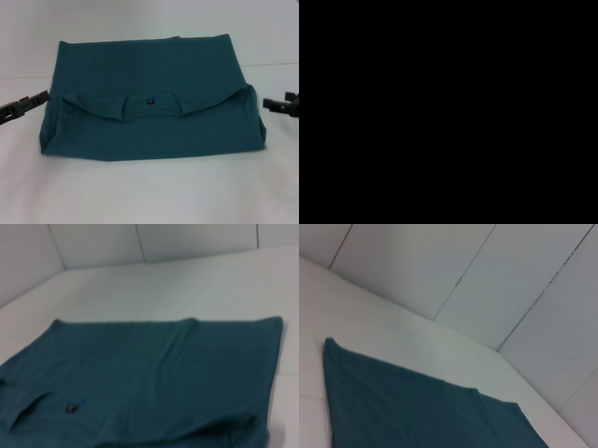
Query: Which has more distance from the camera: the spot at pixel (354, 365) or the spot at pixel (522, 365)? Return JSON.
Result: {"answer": "spot at pixel (522, 365)"}
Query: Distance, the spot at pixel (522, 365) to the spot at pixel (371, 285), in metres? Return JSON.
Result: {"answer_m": 0.673}
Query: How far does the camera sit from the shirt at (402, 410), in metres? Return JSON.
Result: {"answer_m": 0.436}
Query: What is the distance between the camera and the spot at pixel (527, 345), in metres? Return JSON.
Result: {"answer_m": 1.177}
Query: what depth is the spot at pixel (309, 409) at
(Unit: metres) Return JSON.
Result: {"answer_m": 0.332}
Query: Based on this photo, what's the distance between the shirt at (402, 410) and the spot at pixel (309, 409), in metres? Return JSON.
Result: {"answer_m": 0.141}
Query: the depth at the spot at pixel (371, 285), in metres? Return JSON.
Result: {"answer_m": 0.887}
